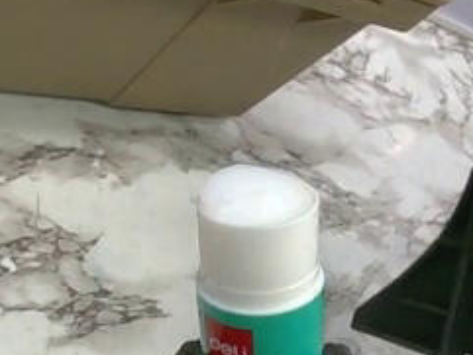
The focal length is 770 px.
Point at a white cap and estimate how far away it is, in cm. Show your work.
Position in the image: (256, 210)
Endpoints: (261, 167), (261, 312)
Size in pixels = 312 - 167 = 145 px
Physical size ≈ 2.1 cm
Distance = focal length × physical size / size in pixels = 770 × 2.1 / 145 = 11.2 cm
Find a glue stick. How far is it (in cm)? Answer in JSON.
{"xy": [262, 279], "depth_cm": 10.9}
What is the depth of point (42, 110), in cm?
43.3
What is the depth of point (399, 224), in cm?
61.8
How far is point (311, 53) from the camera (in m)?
0.458
